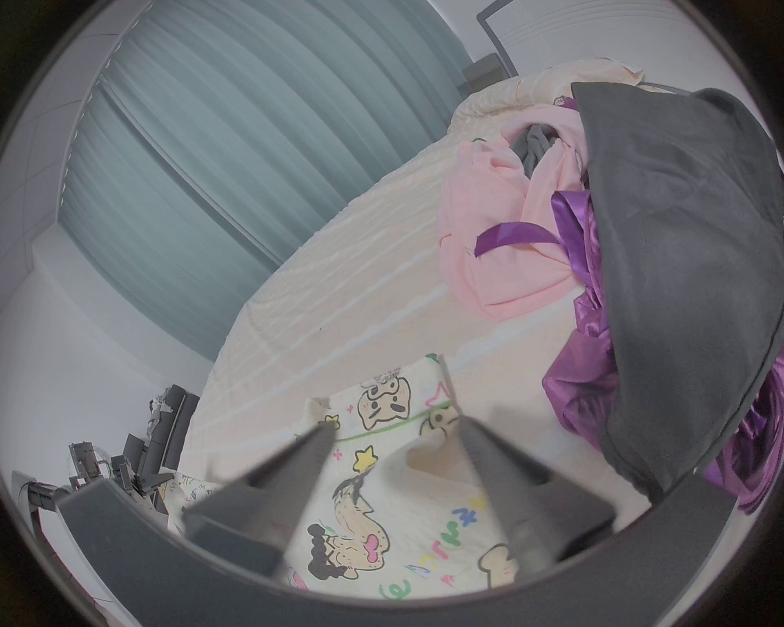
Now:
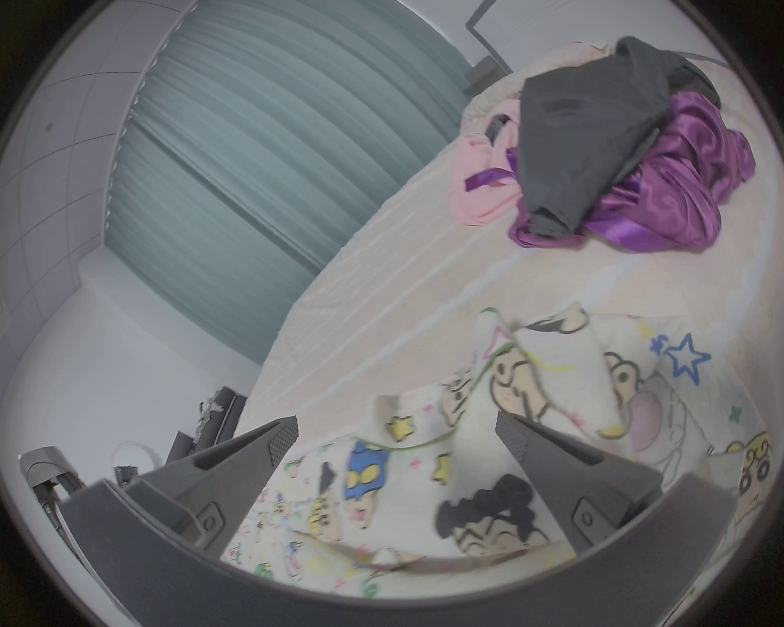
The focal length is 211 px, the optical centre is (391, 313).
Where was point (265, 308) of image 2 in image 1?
[217, 305]
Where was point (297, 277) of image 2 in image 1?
[252, 273]
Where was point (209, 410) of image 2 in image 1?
[159, 411]
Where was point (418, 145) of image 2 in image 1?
[399, 140]
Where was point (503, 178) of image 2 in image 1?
[541, 242]
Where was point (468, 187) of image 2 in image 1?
[480, 249]
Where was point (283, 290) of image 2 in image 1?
[237, 286]
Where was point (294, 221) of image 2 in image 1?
[252, 211]
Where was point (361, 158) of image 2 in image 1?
[333, 146]
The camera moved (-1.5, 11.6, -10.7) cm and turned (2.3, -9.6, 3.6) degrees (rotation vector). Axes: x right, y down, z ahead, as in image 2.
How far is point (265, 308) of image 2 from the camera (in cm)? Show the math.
Match in image 1: (217, 305)
Lens distortion: too large to triangulate
Depth by eye ≈ 171.4 cm
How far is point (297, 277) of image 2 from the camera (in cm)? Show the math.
Match in image 1: (252, 273)
Lens distortion: too large to triangulate
Depth by eye ≈ 156.7 cm
